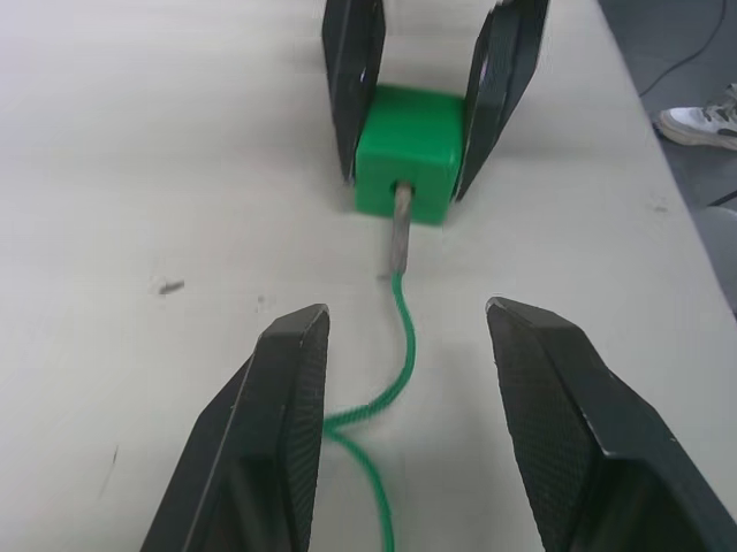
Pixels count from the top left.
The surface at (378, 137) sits 12.4 cm from the camera.
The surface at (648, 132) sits 16.9 cm from the camera.
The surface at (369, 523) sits 9.6 cm from the camera.
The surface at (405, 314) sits 12.3 cm from the camera.
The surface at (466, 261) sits 13.4 cm from the camera.
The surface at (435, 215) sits 13.6 cm from the camera.
